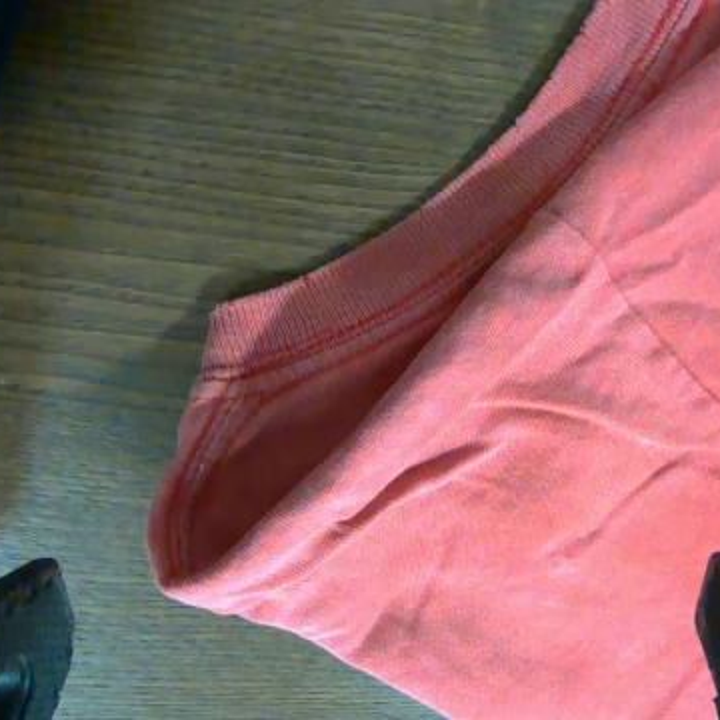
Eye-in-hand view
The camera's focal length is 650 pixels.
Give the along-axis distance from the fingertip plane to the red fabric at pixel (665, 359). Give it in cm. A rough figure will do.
8
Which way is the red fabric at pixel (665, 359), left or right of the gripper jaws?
right
